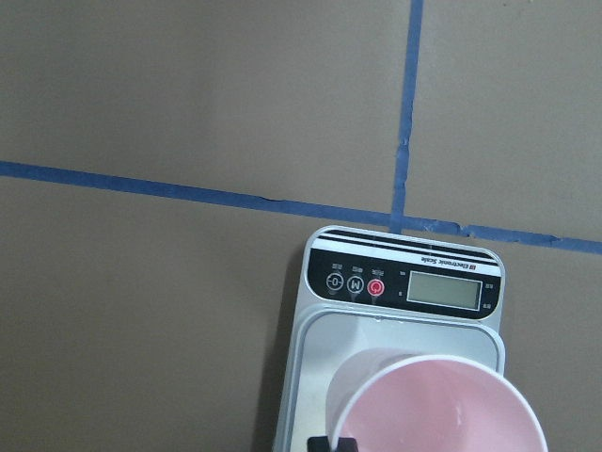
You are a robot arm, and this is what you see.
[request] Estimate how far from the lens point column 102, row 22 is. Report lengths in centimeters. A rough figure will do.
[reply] Looks like 31cm.
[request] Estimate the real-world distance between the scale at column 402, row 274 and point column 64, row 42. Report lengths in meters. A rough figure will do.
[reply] The distance is about 0.29m.
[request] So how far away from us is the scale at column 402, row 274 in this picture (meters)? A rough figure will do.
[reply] The depth is 0.31m.
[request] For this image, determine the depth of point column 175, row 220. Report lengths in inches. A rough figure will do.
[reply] Somewhere near 12in.
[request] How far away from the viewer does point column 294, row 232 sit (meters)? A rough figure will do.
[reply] 0.32m, roughly.
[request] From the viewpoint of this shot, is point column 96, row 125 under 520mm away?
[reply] yes
